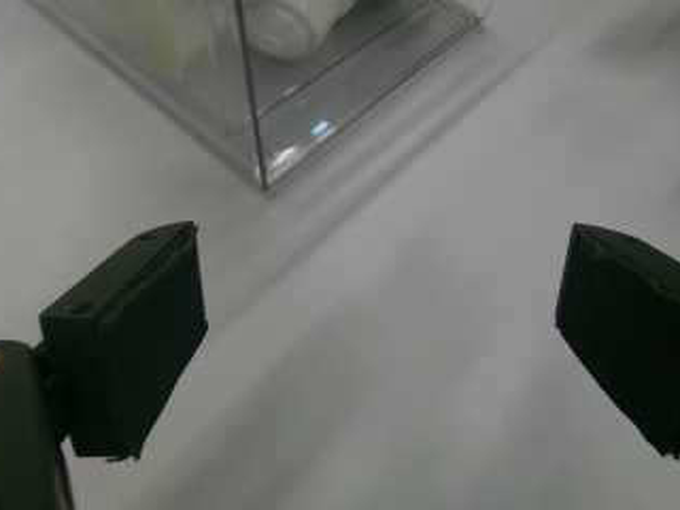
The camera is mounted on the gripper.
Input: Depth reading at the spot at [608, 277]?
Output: about 8.4 cm
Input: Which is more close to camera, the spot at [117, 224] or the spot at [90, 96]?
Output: the spot at [117, 224]
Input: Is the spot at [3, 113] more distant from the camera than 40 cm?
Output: no
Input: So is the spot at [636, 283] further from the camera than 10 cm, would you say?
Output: no
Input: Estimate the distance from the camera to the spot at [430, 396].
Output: about 14.5 cm
